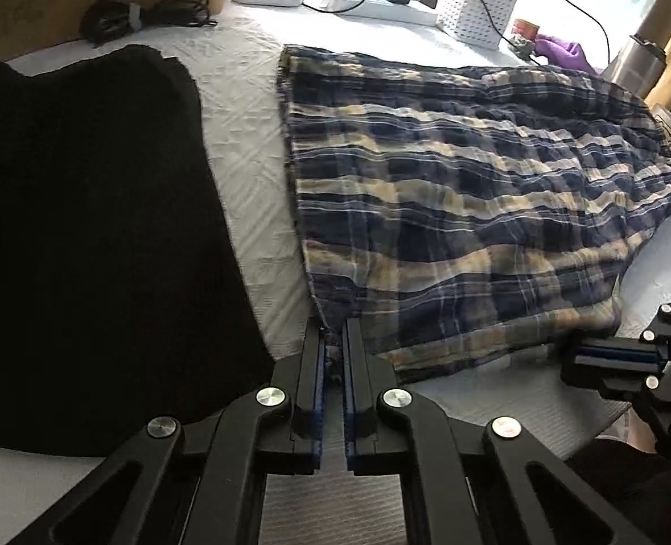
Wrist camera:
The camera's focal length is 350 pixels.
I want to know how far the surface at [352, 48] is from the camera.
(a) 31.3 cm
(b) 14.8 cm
(a) 31.3 cm
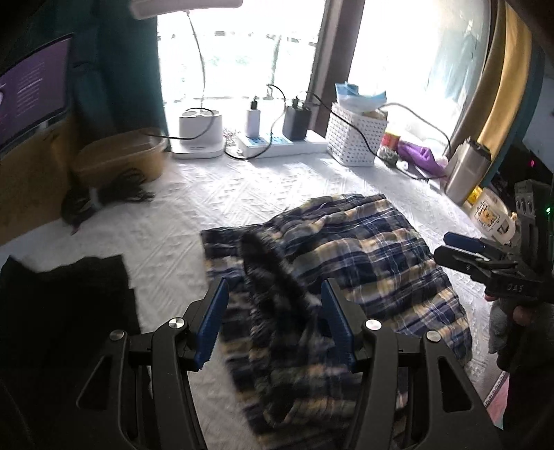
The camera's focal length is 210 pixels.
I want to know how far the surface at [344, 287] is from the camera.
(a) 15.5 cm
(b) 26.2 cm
(a) 15.5 cm
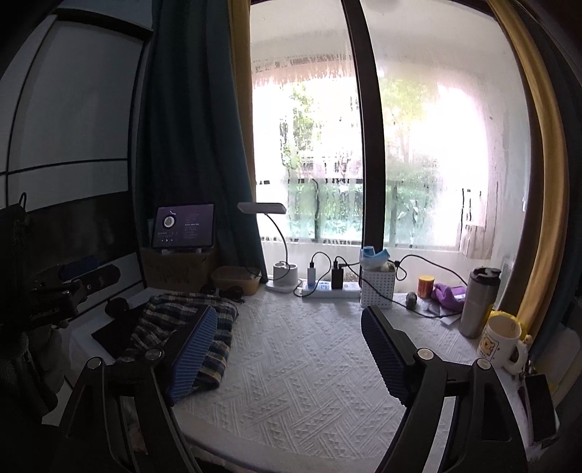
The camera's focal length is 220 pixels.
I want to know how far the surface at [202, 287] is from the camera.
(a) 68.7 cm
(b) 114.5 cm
(a) 68.7 cm
